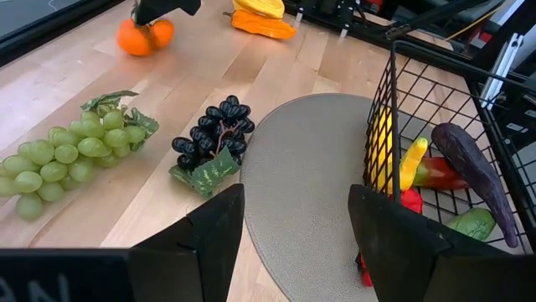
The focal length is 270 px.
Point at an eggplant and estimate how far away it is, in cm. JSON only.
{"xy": [455, 143], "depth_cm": 31.4}
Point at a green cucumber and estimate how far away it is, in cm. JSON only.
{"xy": [473, 223], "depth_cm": 29.7}
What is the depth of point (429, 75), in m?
0.579
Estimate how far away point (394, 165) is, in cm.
21.7
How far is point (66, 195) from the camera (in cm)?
26.1
